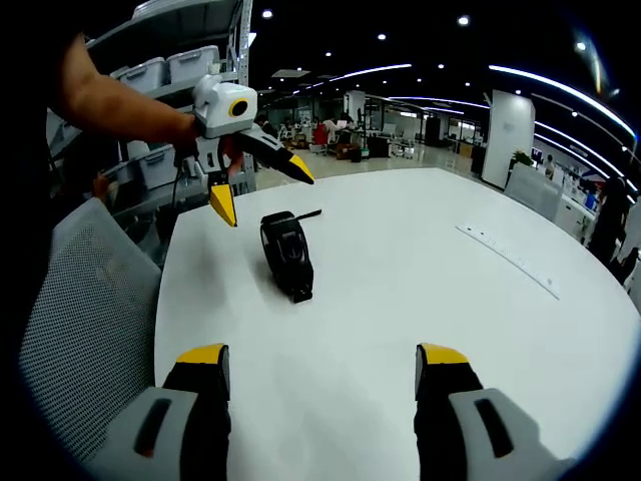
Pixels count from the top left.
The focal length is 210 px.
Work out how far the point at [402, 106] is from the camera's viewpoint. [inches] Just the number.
195.5
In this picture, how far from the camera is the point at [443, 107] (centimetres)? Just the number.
452.6
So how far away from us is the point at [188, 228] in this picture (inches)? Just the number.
16.5
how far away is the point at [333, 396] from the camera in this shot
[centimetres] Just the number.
15.3
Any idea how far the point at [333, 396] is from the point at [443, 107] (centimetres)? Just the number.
705.5
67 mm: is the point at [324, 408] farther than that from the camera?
yes
